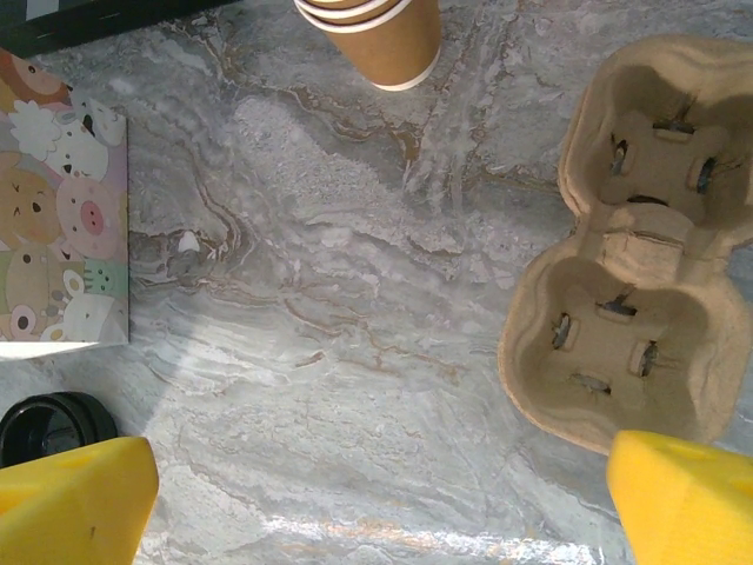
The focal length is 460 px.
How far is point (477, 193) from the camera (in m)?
0.32
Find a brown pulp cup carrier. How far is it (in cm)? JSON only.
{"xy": [626, 336], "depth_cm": 26.0}
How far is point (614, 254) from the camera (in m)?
0.23
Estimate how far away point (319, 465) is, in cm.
32.5
